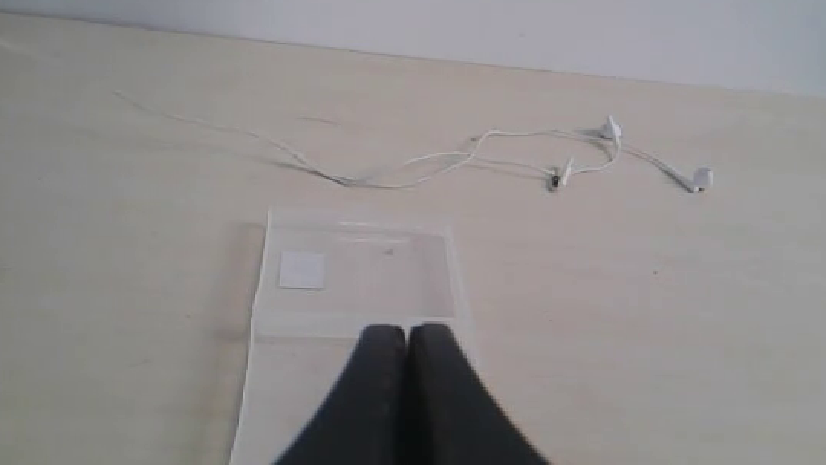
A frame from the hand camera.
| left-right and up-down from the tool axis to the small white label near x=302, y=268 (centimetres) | left by 5.6; down by 12.8 |
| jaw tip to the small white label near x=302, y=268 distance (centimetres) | 31.7 |
